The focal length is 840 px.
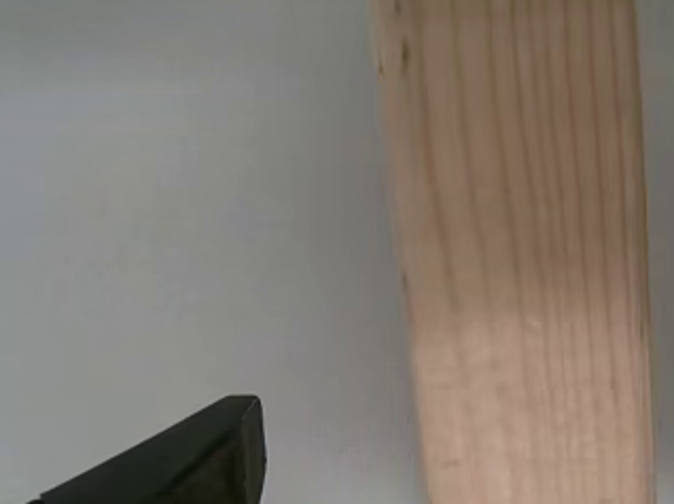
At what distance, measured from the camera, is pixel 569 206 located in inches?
4.45

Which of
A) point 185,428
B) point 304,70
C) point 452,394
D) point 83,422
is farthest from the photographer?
point 83,422

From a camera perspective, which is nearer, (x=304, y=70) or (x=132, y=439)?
(x=304, y=70)

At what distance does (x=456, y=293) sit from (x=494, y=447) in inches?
0.97

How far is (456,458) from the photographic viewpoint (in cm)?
12.2

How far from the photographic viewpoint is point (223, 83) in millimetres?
174

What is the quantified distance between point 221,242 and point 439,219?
0.251 ft

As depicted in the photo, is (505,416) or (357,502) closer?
(505,416)

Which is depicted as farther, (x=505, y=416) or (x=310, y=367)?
(x=310, y=367)

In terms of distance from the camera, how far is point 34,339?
189mm

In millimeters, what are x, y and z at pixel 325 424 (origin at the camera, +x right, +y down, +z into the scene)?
(-2, 39, 189)

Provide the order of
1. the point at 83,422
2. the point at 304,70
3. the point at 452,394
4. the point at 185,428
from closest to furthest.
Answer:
the point at 185,428 → the point at 452,394 → the point at 304,70 → the point at 83,422

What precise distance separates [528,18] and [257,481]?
2.73 inches

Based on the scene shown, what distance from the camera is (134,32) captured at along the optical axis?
17.3 centimetres

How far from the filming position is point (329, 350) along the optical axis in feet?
0.608

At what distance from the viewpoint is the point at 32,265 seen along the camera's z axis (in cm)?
18.6

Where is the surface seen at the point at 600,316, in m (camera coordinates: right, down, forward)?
(0.038, 0.009, 0.116)

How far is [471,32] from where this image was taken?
0.359ft

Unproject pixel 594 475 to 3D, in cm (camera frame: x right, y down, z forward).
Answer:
(3.9, 3.4, 12.1)

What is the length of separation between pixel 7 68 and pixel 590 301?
0.411ft

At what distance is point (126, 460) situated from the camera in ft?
0.283

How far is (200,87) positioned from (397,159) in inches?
2.87
